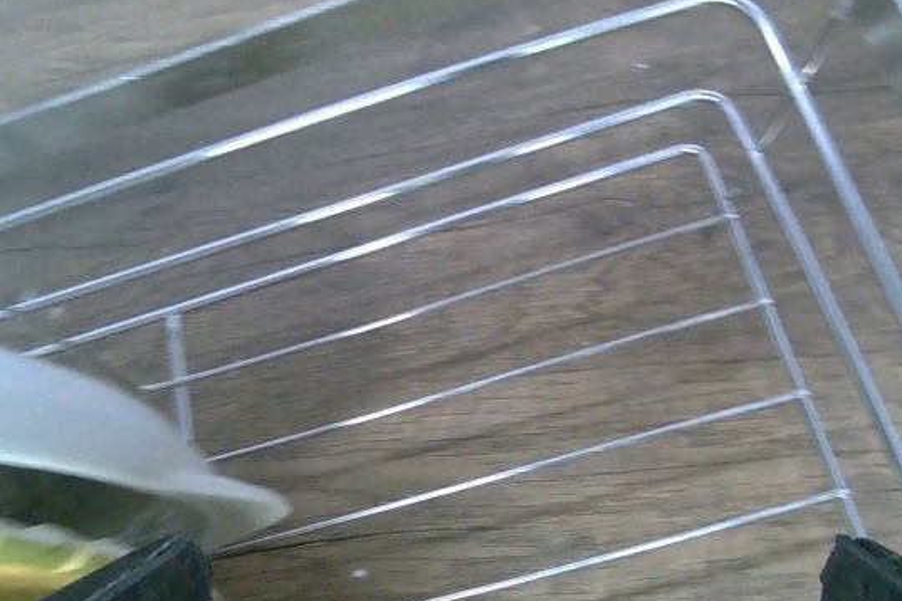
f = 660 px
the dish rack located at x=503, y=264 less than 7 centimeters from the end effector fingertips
No
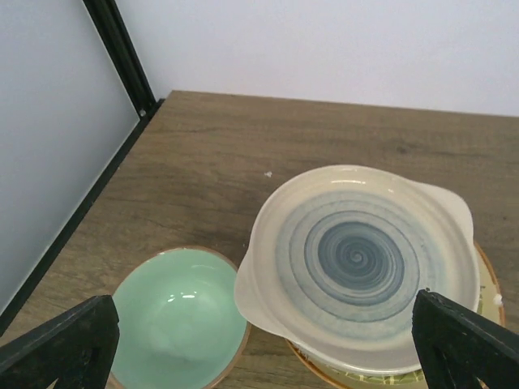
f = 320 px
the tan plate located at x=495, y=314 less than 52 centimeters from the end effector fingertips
Yes
